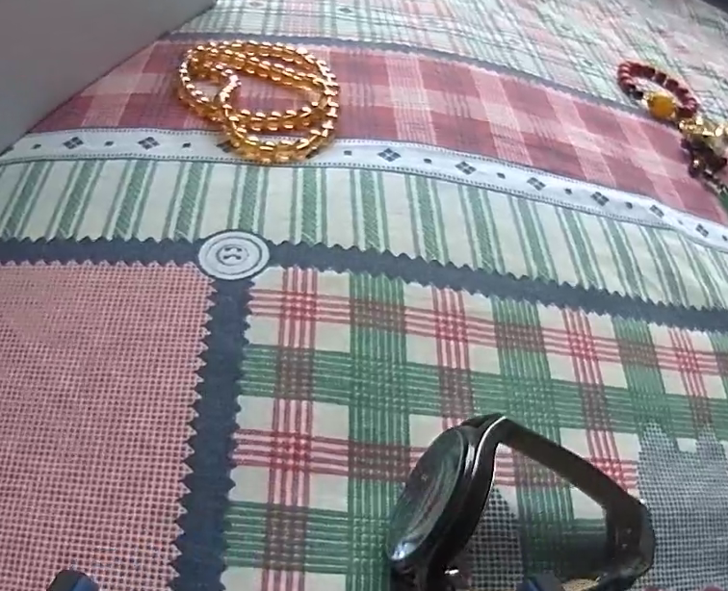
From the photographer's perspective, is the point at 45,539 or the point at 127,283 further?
the point at 127,283

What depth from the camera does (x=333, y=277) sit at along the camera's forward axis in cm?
19.4

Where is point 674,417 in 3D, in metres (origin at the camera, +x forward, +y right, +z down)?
(0.189, 0.112, 0.038)

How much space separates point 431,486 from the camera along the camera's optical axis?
134 mm

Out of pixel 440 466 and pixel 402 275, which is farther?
pixel 402 275

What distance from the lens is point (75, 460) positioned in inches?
5.56

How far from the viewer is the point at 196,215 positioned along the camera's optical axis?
20.5 cm

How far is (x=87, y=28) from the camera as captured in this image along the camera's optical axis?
232mm

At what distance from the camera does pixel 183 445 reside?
0.489 ft

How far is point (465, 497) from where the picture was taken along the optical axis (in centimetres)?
12.2

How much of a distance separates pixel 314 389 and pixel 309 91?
15.5 cm

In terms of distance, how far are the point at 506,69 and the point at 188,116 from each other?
0.180 metres

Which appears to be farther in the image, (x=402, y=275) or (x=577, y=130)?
(x=577, y=130)

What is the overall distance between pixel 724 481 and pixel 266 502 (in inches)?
6.24

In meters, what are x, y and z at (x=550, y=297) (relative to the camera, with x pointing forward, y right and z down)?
(0.210, 0.068, -0.001)

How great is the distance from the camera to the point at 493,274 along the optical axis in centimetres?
21.1

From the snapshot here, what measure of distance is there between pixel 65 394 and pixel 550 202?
20.2 cm

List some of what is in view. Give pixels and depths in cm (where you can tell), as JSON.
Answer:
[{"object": "green pendant", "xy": [689, 119], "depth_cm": 33.9}, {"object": "black wristwatch", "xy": [461, 524], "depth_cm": 12.1}, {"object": "patchwork cloth", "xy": [78, 380], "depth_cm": 15.6}, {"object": "amber bead necklace", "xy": [261, 101]}]
